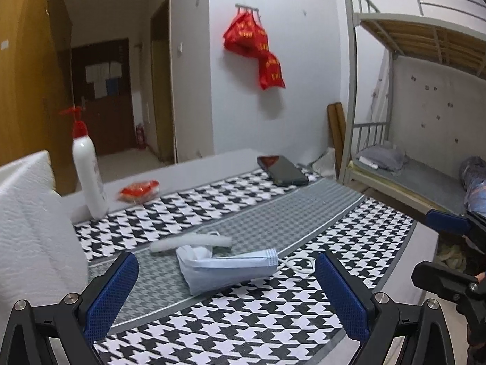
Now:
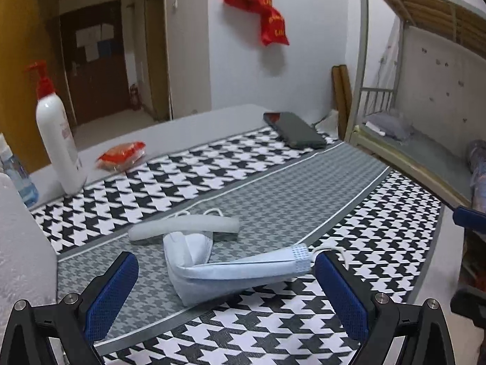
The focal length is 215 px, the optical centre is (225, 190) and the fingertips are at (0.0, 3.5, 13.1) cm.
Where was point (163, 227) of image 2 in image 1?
[176, 243]
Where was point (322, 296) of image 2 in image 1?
[293, 289]
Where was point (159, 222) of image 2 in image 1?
[172, 239]
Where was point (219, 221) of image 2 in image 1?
[217, 238]
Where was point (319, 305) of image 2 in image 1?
[291, 296]
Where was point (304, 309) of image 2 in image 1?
[279, 298]
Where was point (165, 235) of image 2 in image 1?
[177, 248]
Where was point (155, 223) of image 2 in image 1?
[169, 240]
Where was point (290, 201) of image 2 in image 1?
[273, 226]
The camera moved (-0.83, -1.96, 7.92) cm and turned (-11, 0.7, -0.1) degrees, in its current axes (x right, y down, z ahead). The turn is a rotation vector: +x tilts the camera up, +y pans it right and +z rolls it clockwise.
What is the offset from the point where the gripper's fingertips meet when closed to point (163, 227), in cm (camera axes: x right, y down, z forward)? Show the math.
Same point in image 1: (176, 243)
Lens distortion: small
Corrected for the turn = (176, 243) rotated by (11, -0.7, 0.1) degrees = (175, 201)
Disparity in y = 201 - 227 = -26 px
Pixels from centre = 201 - 190 = 11 px
Depth = (focal length · move down - pixels from centre · move ahead) / disparity = (215 · (-1.96) - 11 · 7.92) / (-26) = (-421.4 - 87.12) / (-26) = -508.52 / (-26) = 19.6 cm
Right of the camera ≈ -5.9 cm
Down from the camera ≈ 3.5 cm
Offset = (right, down, depth) - fingertips = (-5.9, 3.5, 19.6) - (0.0, 3.5, 13.1) = (-5.9, 0.0, 6.5) cm
Between the fingers? no
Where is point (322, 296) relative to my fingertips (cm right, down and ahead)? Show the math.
Same point in image 1: (293, 289)
Lens distortion: large, but it has little effect on this depth
Corrected for the turn = (293, 289) rotated by (11, -0.7, 0.1) degrees = (286, 242)
Disparity in y = 242 - 296 = -54 px
Pixels from centre = 242 - 190 = 52 px
Depth = (focal length · move down - pixels from centre · move ahead) / disparity = (215 · (-1.96) - 52 · 7.92) / (-54) = (-421.4 - 411.84) / (-54) = -833.24 / (-54) = 15.4 cm
Right of the camera ≈ 8.3 cm
Down from the camera ≈ 9.1 cm
Offset = (right, down, depth) - fingertips = (8.3, 9.1, 15.4) - (0.0, 3.5, 13.1) = (8.3, 5.6, 2.3) cm
Between the fingers? no
